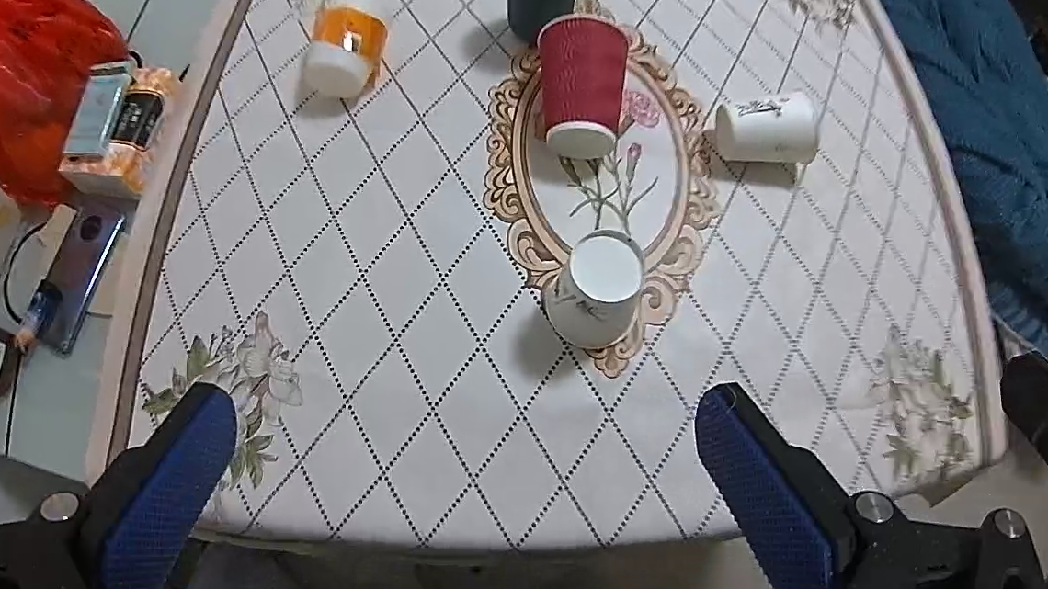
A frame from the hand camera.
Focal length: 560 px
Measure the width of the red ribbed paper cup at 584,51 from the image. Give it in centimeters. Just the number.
7.0

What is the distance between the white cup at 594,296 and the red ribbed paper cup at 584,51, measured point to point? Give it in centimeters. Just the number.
22.4

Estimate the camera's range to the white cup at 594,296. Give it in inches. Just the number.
13.9

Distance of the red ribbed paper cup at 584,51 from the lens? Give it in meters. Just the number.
0.462

